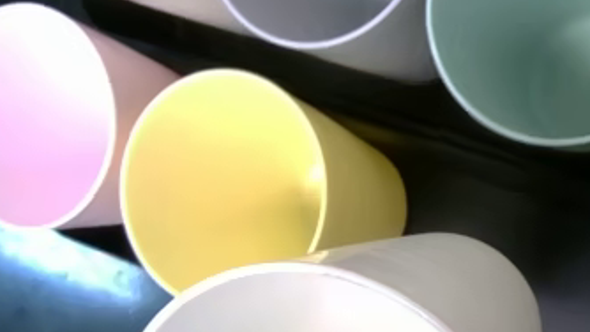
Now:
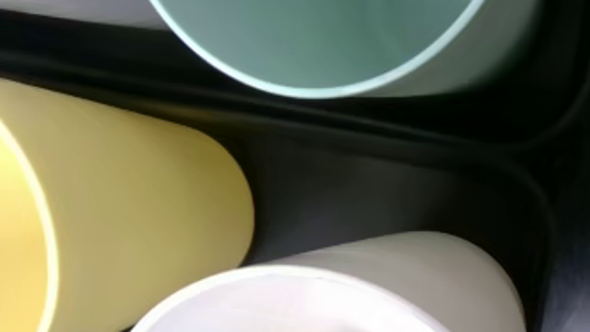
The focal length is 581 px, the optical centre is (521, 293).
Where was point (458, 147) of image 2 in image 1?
[577, 195]
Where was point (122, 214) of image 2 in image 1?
[355, 206]
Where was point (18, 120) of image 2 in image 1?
[321, 133]
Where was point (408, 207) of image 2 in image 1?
[529, 235]
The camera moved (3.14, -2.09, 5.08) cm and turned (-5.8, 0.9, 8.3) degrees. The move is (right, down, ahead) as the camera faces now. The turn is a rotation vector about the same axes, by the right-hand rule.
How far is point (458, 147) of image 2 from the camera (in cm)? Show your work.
Same point in image 1: (577, 195)
Lens distortion: small
Corrected for the turn = (577, 195) rotated by (5.8, -0.9, -8.3) degrees = (550, 127)
Parallax in x = 550 - 458 = 92 px
Pixels from centre = 550 - 521 = 29 px
Depth = (focal length × move right - pixels from centre × move ahead) / parallax = (581 × 3.14 - 29 × 5.08) / 92 = (1824.34 - 147.32) / 92 = 1677.02 / 92 = 18.2 cm
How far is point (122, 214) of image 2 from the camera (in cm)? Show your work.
Same point in image 1: (355, 206)
Lens distortion: small
Corrected for the turn = (355, 206) rotated by (5.8, -0.9, -8.3) degrees = (327, 171)
Parallax in x = 327 - 122 = 205 px
Pixels from centre = 327 - 521 = -194 px
Depth = (focal length × move right - pixels from centre × move ahead) / parallax = (581 × 3.14 - (-194) × 5.08) / 205 = (1824.34 - (-985.52)) / 205 = 2809.86 / 205 = 13.7 cm
